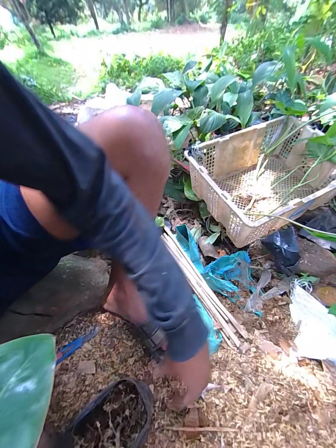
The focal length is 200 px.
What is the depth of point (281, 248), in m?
0.531
